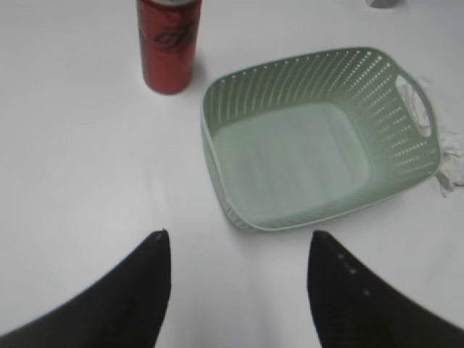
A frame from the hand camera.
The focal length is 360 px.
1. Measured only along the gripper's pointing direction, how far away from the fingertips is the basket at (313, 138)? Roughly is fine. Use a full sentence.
Projected onto the approach axis, the distance from the fingertips to the basket at (313, 138) comes to 0.29 m.
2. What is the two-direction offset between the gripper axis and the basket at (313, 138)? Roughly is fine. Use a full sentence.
In the gripper's frame, pointing the fingers straight at the basket at (313, 138) calls for a shift of 0.09 m to the right and 0.04 m down.
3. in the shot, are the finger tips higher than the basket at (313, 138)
No.
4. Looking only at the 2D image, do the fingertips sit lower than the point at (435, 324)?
No.
